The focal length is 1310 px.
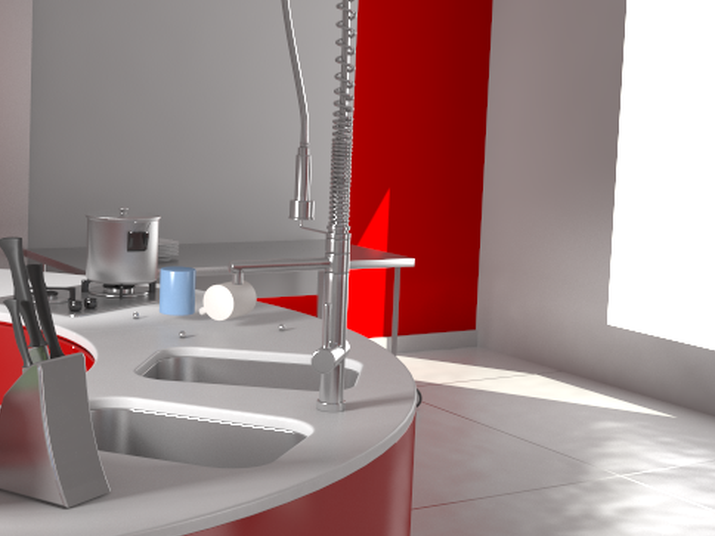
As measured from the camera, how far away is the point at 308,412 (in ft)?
7.21

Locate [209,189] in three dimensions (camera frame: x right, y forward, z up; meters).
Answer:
(-0.69, 6.07, 0.37)

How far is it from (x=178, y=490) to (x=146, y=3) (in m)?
4.34

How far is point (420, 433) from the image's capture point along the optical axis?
5538mm

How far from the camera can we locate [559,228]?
6899mm

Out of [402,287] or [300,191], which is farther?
[402,287]

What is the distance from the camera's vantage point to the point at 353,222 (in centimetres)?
692

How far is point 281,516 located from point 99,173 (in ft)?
13.7

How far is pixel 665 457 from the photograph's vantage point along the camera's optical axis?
5.39m

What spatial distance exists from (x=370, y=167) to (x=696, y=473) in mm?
2510

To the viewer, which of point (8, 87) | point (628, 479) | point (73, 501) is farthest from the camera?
point (8, 87)

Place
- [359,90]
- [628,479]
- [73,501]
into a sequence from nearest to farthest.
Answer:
[73,501], [628,479], [359,90]

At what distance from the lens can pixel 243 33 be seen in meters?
6.06

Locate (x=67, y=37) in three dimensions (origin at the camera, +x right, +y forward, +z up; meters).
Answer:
(-1.26, 5.57, 1.00)

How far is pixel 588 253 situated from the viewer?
6.73 meters

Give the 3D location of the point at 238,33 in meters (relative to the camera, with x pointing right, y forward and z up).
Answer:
(-0.55, 6.04, 1.10)

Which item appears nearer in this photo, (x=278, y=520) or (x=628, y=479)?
(x=278, y=520)

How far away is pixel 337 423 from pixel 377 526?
0.18m

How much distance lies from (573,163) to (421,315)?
1194mm

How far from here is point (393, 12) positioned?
6883mm

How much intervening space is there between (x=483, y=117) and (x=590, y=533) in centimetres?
338

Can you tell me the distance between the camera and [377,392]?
2.37 meters

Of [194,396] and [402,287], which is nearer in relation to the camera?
[194,396]
